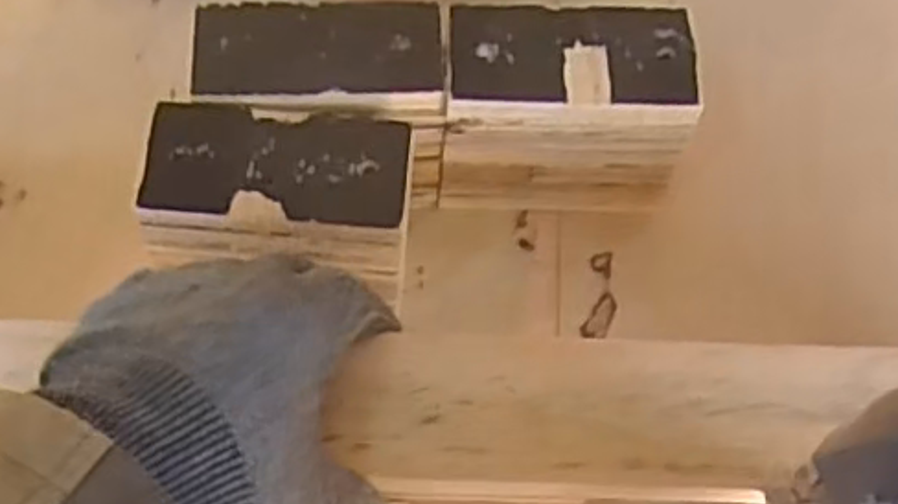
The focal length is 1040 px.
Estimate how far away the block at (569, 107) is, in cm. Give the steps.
Opposite edges: (446, 107), (701, 107)
Real size ≈ 12.8 cm
Size in the image = 701 - 446 = 255 px
Depth = focal length × real size / size in the image = 1040 × 12.8 / 255 = 52.2 cm
